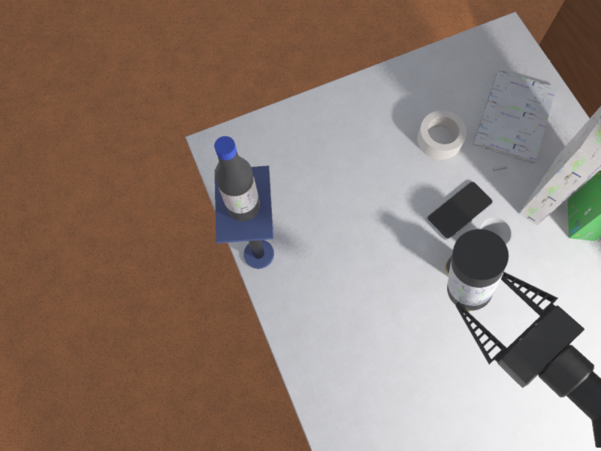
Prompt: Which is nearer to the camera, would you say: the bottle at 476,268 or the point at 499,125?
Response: The bottle at 476,268

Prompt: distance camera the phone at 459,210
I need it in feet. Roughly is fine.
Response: 4 ft

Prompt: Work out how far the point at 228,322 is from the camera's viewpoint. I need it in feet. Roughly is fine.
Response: 6 ft

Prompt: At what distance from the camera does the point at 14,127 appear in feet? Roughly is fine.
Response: 7 ft

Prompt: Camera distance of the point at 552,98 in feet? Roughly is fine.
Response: 5 ft

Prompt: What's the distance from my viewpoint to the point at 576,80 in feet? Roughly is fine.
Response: 6 ft

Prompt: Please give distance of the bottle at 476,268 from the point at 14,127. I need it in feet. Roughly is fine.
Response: 6 ft

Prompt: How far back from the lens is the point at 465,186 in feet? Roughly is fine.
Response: 4 ft

